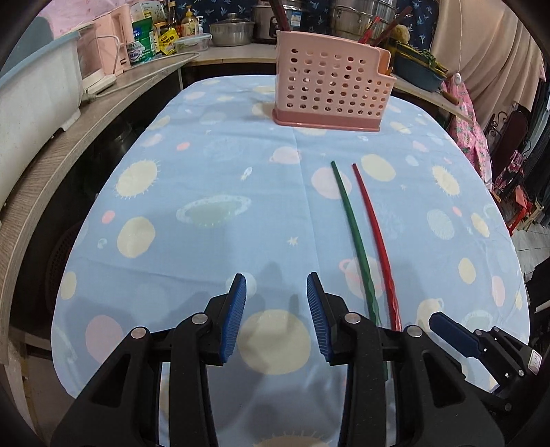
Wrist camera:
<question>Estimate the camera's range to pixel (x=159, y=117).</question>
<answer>roughly 31.8 cm</answer>
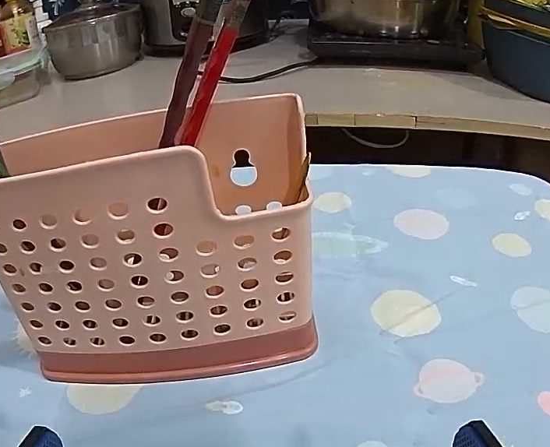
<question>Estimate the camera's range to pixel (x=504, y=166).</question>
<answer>roughly 65.8 cm</answer>
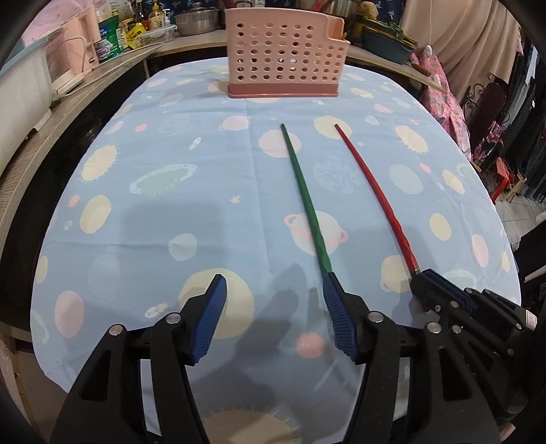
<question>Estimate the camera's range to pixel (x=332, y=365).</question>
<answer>roughly 11.5 cm</answer>
